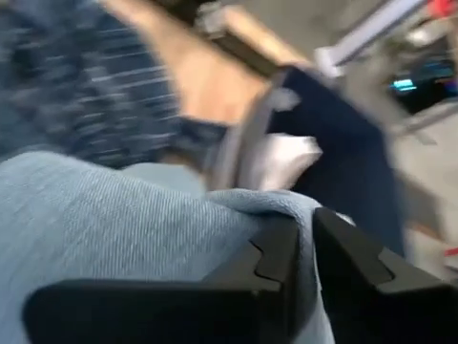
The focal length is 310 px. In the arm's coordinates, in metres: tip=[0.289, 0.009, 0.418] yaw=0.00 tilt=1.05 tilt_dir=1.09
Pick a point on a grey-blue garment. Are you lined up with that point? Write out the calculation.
Grey-blue garment: at (289, 205)
Spot straight below the gripper: (78, 314)
Gap right in the picture ≈ -0.013 m (measured in the arm's xy plane; from this camera angle, the point appears right of the landing spot)
Gap up in the picture ≈ 0.001 m
Picture right, in the arm's axes = (cos(yaw), sin(yaw)) = (cos(0.00), sin(0.00)) = (1.000, 0.000)
Picture up, in the arm's axes = (-sin(yaw), cos(yaw)) = (0.000, 1.000)
Move = gap right × picture right + gap up × picture up = -0.013 × (1.000, 0.000) + 0.001 × (0.000, 1.000) = (-0.013, 0.001) m
Target = tip + move = (0.289, 0.009) + (-0.013, 0.001) = (0.276, 0.010) m
Length of the move = √((-0.013)² + 0.001²) = 0.013 m
Lined up (within 0.02 m)? 0.013 < 0.02, so yes
